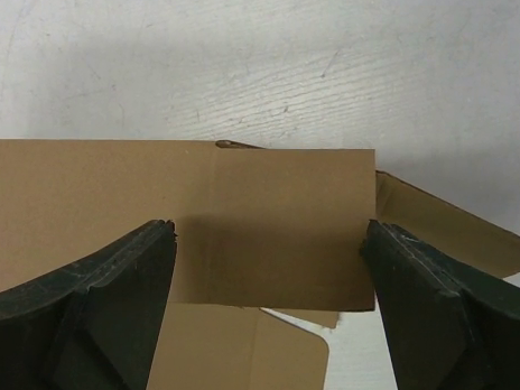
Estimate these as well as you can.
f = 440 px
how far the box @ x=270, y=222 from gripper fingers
Roughly 8 mm.
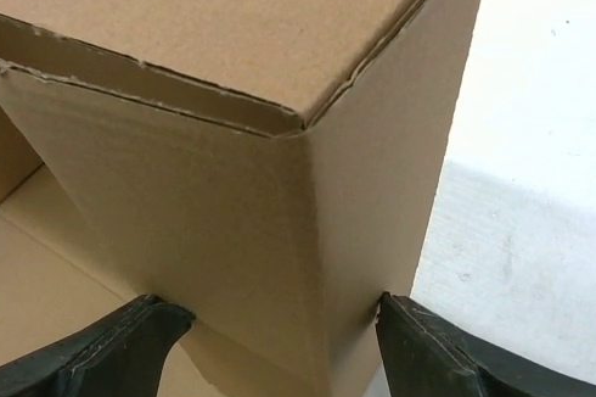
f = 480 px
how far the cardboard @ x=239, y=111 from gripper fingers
Roughly 93 mm.
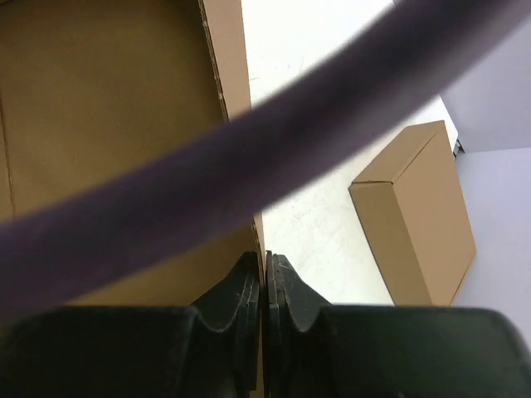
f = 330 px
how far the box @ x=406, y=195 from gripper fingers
Roughly 337 mm.
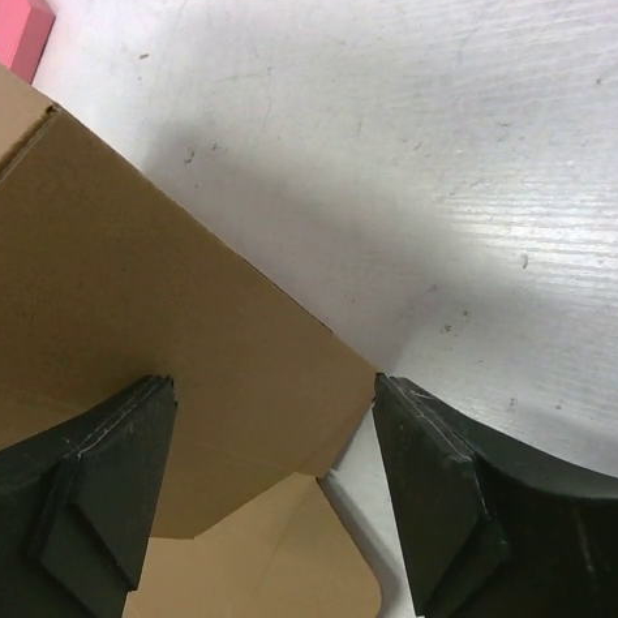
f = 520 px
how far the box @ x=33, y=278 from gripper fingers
Roughly 68 mm.
